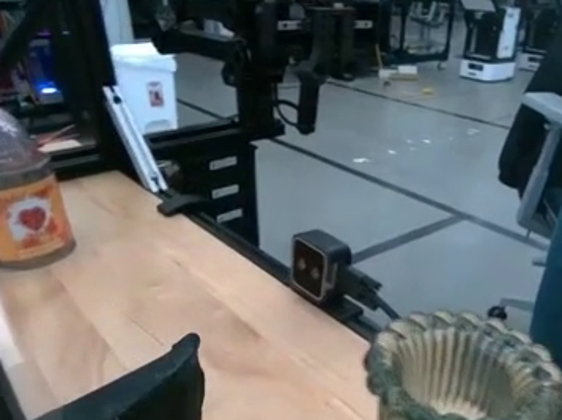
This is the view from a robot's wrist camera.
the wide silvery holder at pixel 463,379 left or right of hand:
right
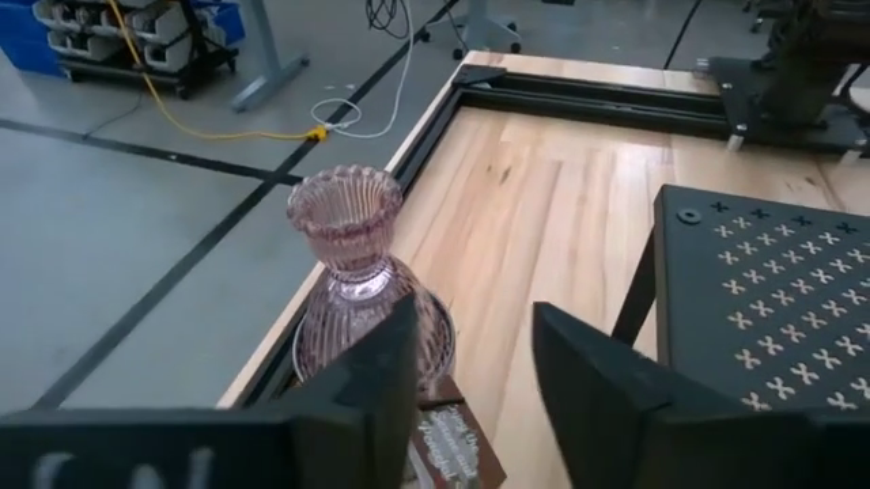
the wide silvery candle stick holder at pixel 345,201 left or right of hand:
left
